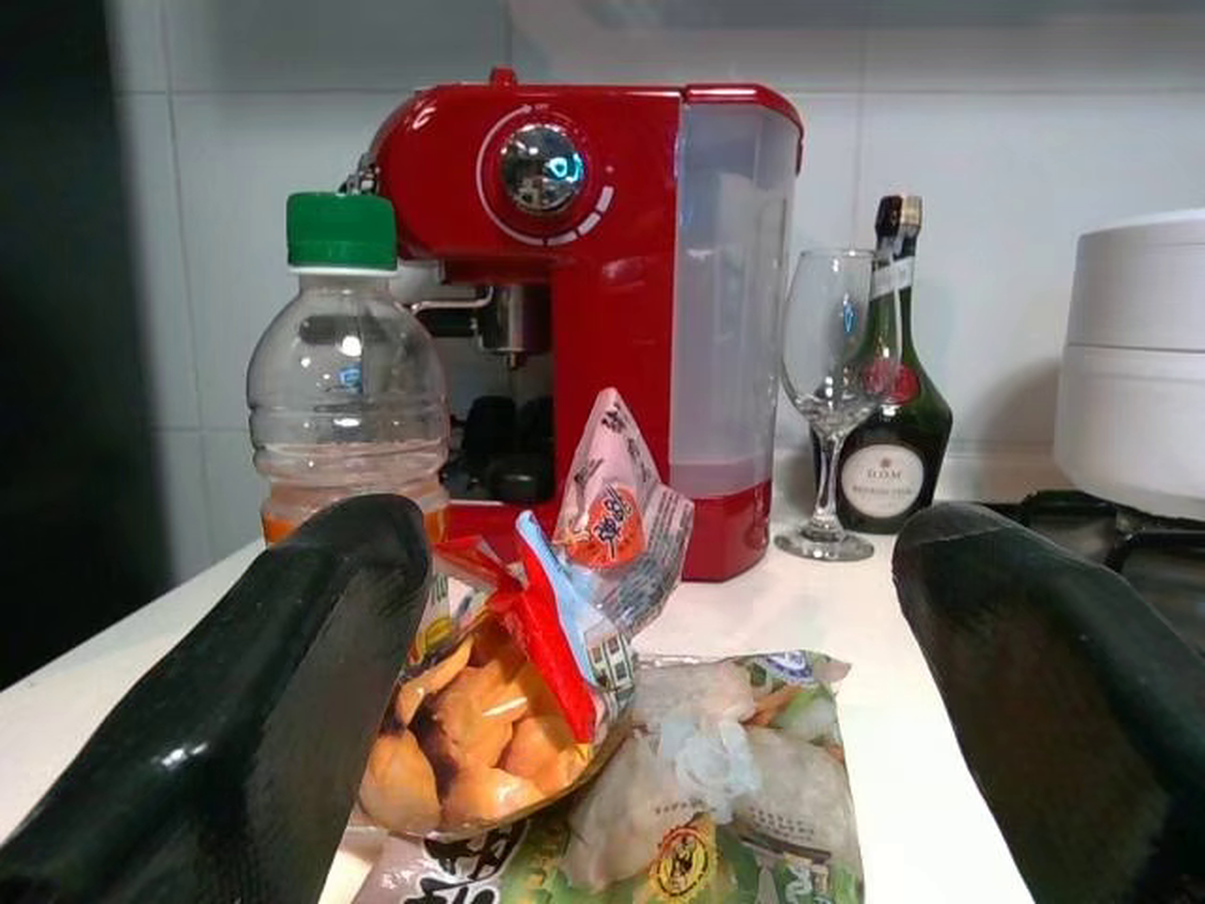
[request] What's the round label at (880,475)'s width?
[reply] About 0.057 m.
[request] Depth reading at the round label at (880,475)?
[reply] Around 0.561 m.
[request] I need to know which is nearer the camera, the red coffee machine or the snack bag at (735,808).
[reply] The snack bag sits closer.
